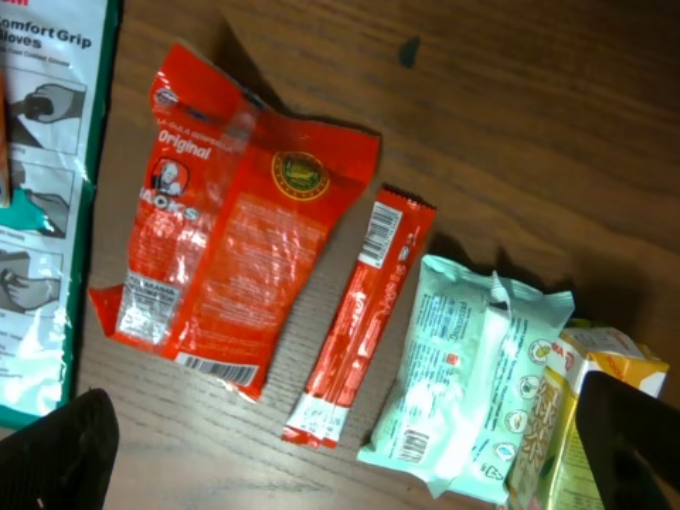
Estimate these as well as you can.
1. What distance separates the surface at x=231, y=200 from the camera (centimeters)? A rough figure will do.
21
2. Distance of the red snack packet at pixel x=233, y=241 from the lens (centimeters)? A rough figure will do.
22
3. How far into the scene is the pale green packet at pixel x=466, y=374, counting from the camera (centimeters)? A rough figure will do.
23
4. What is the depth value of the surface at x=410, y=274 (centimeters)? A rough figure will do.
26
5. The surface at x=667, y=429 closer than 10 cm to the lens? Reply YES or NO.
YES
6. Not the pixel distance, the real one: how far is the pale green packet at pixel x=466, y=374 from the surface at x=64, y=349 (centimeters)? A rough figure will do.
23
